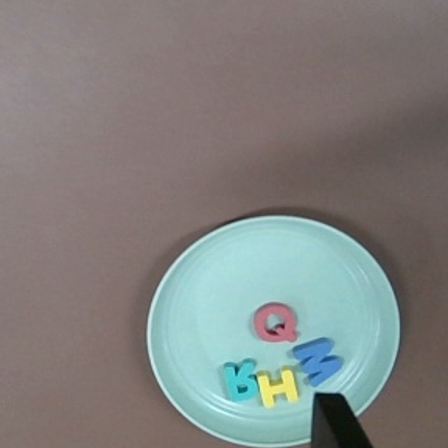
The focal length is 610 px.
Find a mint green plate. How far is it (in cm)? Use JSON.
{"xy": [296, 262], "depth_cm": 48.9}
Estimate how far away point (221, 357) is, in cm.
51.0
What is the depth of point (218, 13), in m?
0.453
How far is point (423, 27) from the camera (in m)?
0.451
